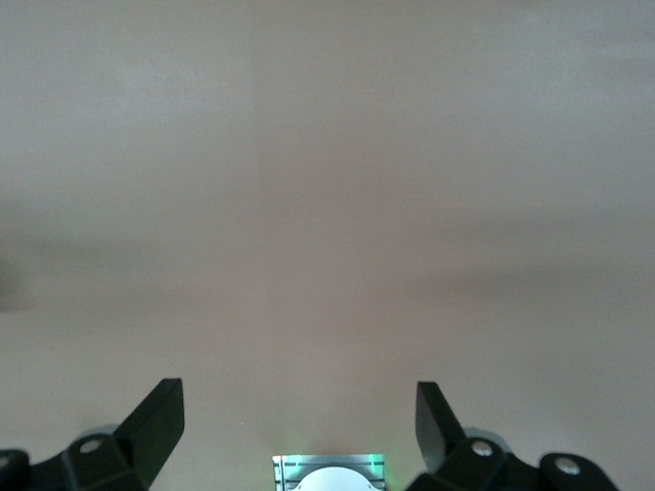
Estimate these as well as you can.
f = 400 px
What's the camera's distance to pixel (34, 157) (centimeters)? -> ~55.8 centimeters
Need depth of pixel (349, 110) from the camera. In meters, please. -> ~0.533 meters
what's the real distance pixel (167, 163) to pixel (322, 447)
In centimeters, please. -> ~52.9 centimeters
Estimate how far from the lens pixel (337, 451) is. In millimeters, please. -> ~684 millimeters
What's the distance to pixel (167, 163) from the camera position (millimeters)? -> ~557 millimeters
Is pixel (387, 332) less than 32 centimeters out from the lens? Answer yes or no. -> No
